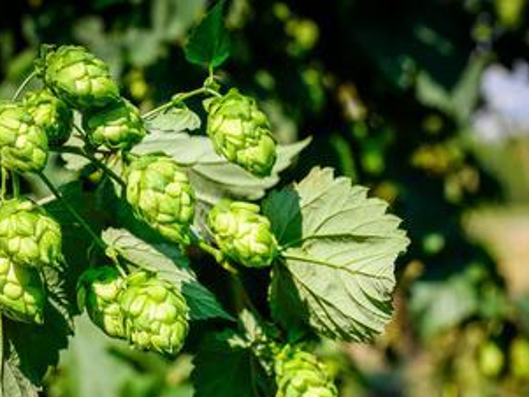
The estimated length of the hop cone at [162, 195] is 0.034 meters.
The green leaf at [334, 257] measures 0.067 meters across.
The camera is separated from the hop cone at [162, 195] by 0.424 meters.
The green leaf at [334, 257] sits 0.476 meters from the camera.
